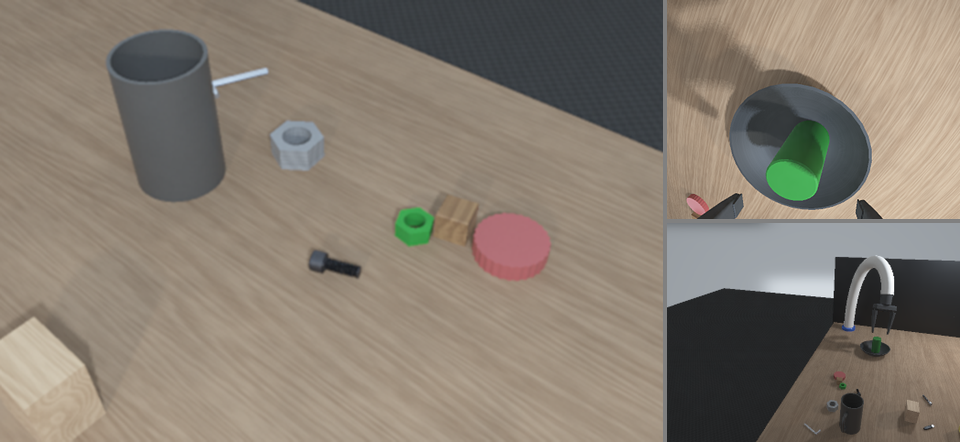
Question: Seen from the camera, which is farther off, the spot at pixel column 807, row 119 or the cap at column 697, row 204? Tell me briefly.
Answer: It would be the cap at column 697, row 204.

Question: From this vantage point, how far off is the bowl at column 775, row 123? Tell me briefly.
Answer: That's 22.3 centimetres.

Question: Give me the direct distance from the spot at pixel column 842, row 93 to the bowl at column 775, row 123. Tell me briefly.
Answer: Roughly 8.5 centimetres.

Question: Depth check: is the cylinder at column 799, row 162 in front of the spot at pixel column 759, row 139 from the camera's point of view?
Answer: yes

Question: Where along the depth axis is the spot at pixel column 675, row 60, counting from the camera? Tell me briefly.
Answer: 22.7 centimetres or so.

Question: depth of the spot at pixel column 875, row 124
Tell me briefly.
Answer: Around 20.4 centimetres.

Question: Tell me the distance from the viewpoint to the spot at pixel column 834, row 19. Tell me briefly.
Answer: 17.7 centimetres or so.

